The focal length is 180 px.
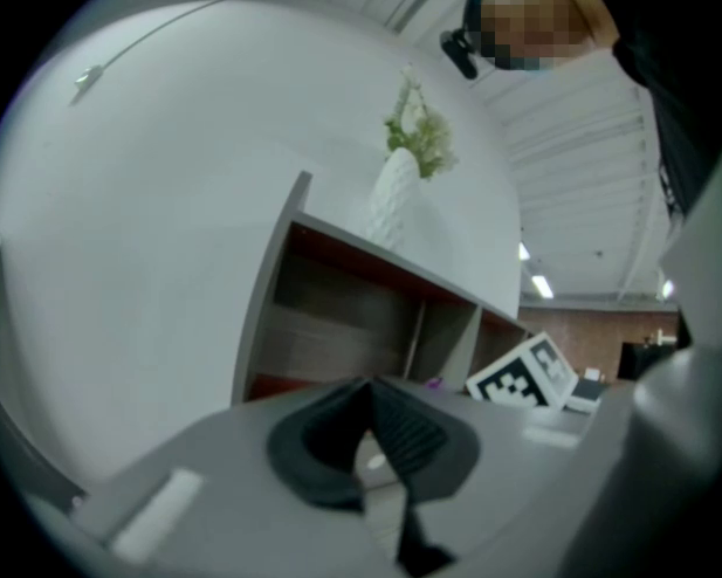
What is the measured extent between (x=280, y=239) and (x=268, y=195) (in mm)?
183

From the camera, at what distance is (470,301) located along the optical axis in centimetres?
25.6

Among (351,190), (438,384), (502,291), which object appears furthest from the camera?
(502,291)

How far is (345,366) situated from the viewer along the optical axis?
0.31 metres

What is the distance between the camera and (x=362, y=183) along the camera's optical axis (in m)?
0.33

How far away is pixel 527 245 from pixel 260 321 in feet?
11.74

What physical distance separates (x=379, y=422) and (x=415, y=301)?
0.31 metres

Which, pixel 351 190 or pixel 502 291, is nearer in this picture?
pixel 351 190

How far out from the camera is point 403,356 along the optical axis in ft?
1.19

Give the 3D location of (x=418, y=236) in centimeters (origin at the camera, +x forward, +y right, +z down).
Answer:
(38.6, 13.2, -12.1)

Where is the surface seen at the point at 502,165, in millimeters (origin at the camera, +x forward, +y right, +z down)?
(704, 791, -700)

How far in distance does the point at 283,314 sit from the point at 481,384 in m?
0.27

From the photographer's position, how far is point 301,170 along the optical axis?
11.00 inches

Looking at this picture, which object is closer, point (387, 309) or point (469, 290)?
point (387, 309)

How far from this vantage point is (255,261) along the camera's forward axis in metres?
0.25

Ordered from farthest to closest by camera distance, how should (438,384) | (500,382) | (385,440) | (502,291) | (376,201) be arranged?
(502,291)
(438,384)
(376,201)
(500,382)
(385,440)

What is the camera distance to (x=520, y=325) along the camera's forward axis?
1.187ft

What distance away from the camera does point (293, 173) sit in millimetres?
274

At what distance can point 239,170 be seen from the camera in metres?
0.23

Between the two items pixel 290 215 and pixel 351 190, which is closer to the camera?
pixel 290 215

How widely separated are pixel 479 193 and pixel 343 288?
62.7 centimetres

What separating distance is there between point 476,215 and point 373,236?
1.692 ft

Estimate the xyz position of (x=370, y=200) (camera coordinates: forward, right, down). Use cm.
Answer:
(23.0, 1.3, -12.3)
